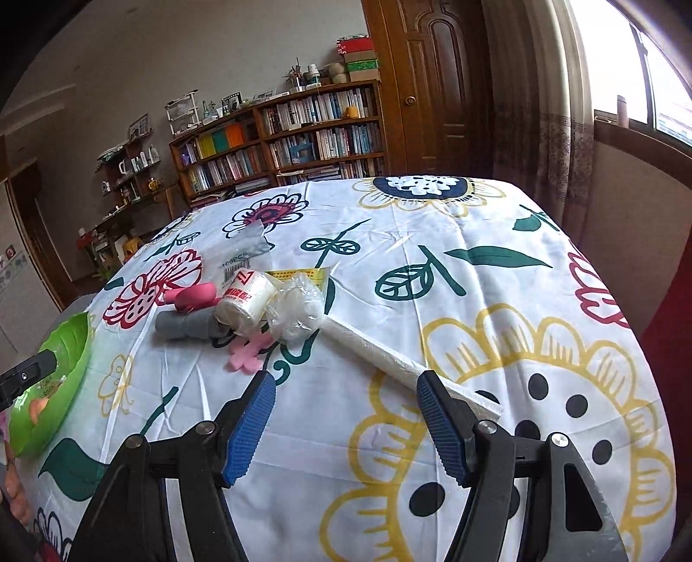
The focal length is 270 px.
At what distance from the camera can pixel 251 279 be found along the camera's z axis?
0.195 m

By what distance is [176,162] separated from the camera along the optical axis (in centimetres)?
155.7

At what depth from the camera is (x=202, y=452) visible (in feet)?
0.198

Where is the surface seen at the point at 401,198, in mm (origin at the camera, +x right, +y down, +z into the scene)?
(77, -153, 356)

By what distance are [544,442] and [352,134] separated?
183.6 centimetres

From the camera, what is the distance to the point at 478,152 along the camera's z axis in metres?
1.532

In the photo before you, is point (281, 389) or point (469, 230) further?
point (469, 230)

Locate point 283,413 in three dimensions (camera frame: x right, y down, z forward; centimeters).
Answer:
(-4.0, 6.7, 15.2)

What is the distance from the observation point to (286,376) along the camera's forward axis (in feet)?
0.563

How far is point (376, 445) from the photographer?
0.425 feet

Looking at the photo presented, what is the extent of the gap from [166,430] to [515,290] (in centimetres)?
29.5

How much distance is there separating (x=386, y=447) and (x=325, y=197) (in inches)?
14.67

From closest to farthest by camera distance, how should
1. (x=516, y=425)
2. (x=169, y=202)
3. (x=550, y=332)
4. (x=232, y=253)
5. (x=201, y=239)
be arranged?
(x=516, y=425), (x=550, y=332), (x=232, y=253), (x=201, y=239), (x=169, y=202)

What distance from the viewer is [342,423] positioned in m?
0.142

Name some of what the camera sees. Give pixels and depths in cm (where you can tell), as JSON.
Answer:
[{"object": "pink foam roll", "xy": [190, 296], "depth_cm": 20.3}, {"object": "barcode", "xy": [236, 273]}, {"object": "yellow packet", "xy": [302, 276], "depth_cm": 19.5}, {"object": "white wrapped roll", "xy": [246, 302], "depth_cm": 18.3}, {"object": "clear crumpled bag", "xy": [296, 311]}, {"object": "long white foam stick", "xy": [389, 356], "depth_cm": 15.7}]

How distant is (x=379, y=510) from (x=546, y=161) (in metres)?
1.637

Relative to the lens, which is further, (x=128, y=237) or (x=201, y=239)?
(x=128, y=237)

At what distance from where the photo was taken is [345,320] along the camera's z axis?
0.660ft
